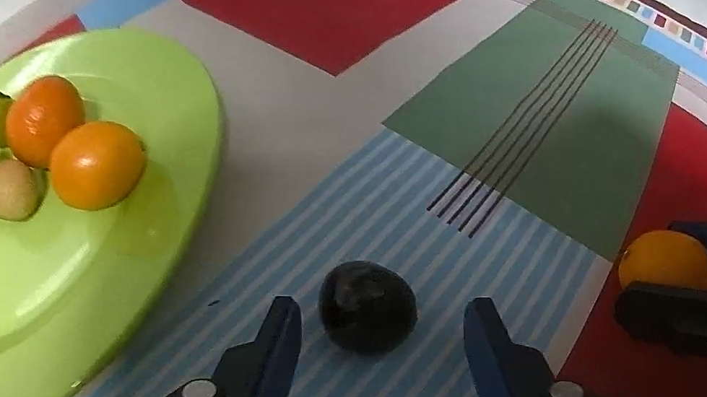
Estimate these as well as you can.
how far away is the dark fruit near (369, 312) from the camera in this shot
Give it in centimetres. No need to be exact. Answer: roughly 11 centimetres
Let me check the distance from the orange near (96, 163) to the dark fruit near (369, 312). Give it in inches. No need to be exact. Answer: roughly 4 inches
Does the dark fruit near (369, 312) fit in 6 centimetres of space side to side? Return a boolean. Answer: true
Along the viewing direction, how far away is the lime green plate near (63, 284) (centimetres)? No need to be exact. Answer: roughly 13 centimetres
